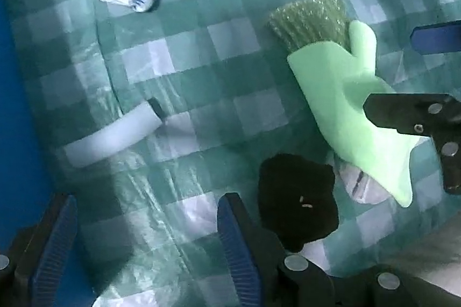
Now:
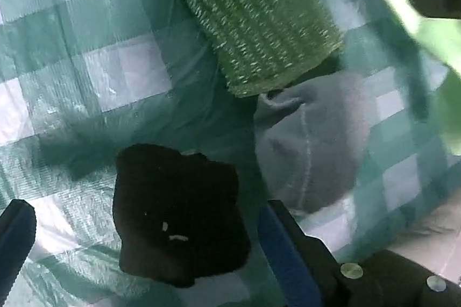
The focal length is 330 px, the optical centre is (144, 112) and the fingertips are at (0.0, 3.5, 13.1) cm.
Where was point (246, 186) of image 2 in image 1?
[337, 185]
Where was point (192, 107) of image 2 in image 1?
[300, 136]
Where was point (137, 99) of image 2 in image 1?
[267, 130]
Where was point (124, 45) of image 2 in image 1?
[258, 94]
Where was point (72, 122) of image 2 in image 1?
[225, 143]
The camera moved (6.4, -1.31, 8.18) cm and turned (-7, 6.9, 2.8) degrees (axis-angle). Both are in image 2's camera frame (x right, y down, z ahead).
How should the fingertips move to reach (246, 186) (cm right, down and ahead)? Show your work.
Match in image 1: (337, 185)
Lens distortion: too large to triangulate
Depth by eye ≈ 15.6 cm
Right of the camera ≈ 5.1 cm
Down from the camera ≈ 3.7 cm
Offset = (right, down, depth) - fingertips = (5.1, 3.7, 15.6) - (0.0, 3.5, 13.1) = (5.1, 0.2, 2.5) cm
Would closing now pinch that exact spot? no
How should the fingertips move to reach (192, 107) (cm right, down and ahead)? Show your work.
Match in image 1: (300, 136)
Lens distortion: too large to triangulate
Depth by eye ≈ 15.7 cm
Right of the camera = (x - centre x) * depth / focal length = (192 - 144) * 15.7 / 330 = 2.3 cm
Down from the camera = (y - centre y) * depth / focal length = (107 - 112) * 15.7 / 330 = -0.2 cm
Offset = (right, down, depth) - fingertips = (2.3, -0.2, 15.7) - (0.0, 3.5, 13.1) = (2.3, -3.7, 2.6) cm
Would closing now pinch that exact spot? no
